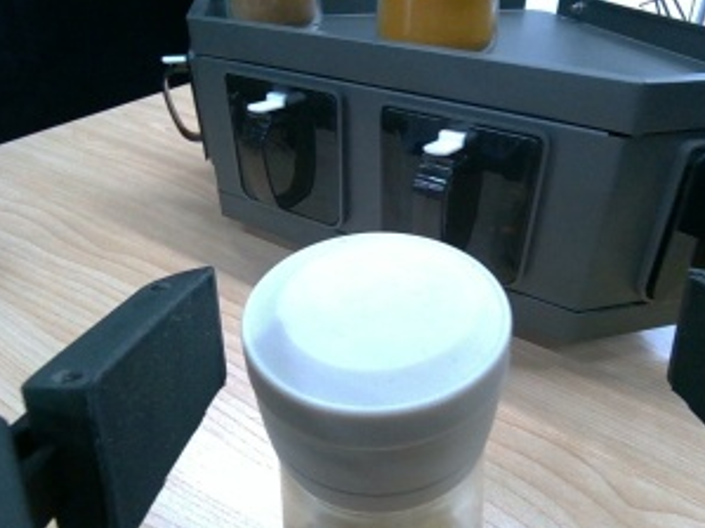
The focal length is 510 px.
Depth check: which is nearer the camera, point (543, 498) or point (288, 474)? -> point (288, 474)
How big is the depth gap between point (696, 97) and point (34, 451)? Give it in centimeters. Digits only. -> 12.2
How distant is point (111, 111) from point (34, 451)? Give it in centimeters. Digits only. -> 62.0
